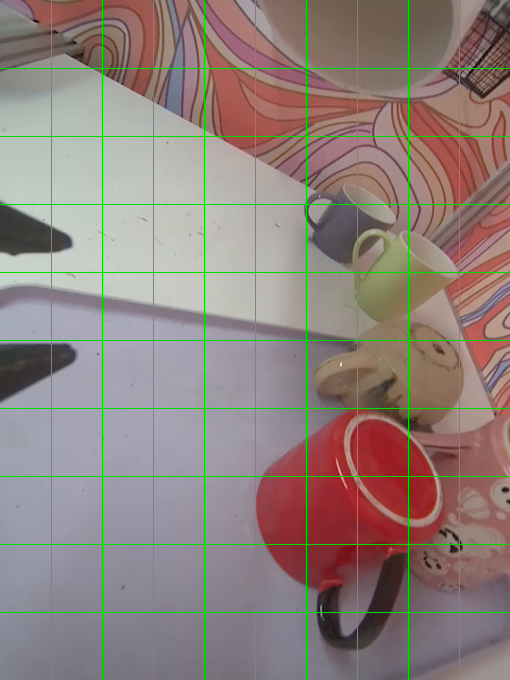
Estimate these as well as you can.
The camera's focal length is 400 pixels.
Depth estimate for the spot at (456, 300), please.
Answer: about 725 mm
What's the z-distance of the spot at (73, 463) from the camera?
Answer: about 257 mm
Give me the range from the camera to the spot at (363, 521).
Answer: about 228 mm
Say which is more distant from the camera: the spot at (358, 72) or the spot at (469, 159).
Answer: the spot at (469, 159)
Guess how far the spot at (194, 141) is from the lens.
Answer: about 613 mm
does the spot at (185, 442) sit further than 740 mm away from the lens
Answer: no
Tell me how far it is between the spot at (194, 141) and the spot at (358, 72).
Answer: about 507 mm
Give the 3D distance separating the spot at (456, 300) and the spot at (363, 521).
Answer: about 605 mm
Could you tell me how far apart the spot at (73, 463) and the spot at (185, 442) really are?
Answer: about 68 mm
